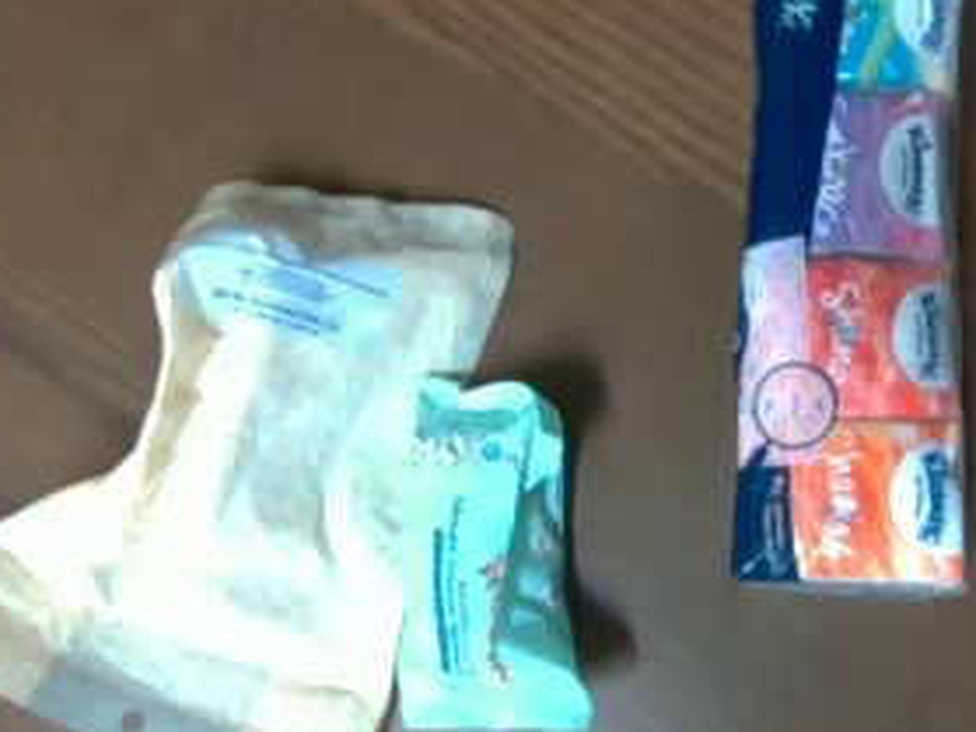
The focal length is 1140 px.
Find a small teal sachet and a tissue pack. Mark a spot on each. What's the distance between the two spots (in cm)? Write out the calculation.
Small teal sachet: pixel (488, 555), depth ≈ 38.2 cm
Tissue pack: pixel (855, 208), depth ≈ 36.8 cm
Gap in the image plane ≈ 16.6 cm
Depth gap = 38.2 - 36.8 = 1.4 cm
Total distance = sqrt(gap in the image plane^2 + depth gap^2) = sqrt(16.6^2 + 1.4^2) = 16.7 cm
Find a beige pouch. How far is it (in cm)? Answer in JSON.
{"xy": [225, 506], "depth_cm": 39.5}
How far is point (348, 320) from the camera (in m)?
0.399
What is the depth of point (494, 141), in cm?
44.6
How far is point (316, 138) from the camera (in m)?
0.451
